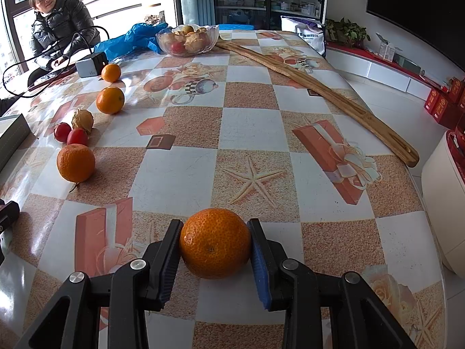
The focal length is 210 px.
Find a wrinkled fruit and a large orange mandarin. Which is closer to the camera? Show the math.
Wrinkled fruit: at (61, 131), depth ≈ 18.7 cm
Large orange mandarin: at (214, 238), depth ≈ 9.2 cm
Depths: 9.2 < 18.7
Closer: large orange mandarin
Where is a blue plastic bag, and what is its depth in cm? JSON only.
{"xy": [141, 36], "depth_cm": 37.6}
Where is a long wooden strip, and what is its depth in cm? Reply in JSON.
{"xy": [367, 118], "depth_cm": 18.0}
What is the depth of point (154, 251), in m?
0.090
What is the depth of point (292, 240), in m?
0.120
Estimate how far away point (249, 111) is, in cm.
21.0
